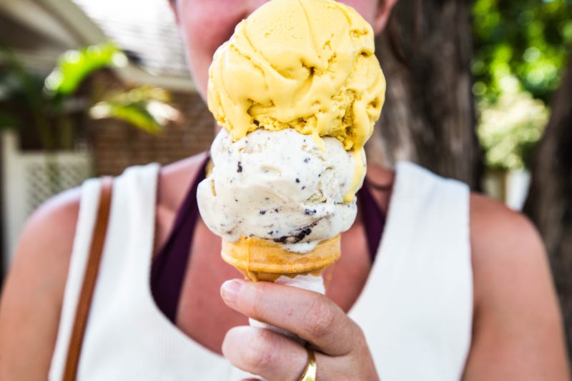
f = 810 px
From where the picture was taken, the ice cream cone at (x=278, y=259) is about 35.9 cm away.
